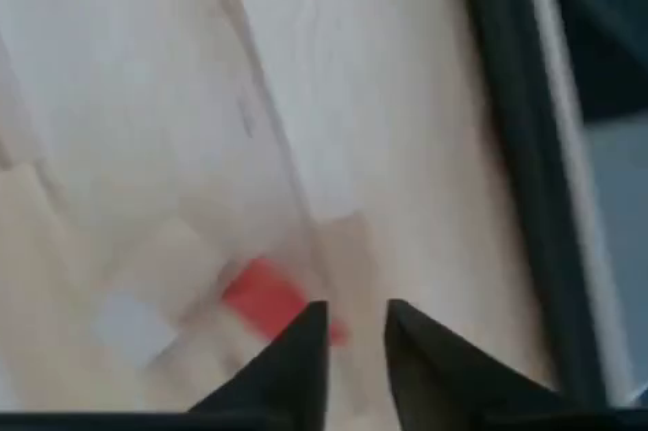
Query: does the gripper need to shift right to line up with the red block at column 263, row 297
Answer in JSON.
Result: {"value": false}
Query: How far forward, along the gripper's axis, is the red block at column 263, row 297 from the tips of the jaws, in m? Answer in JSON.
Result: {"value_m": 0.072}
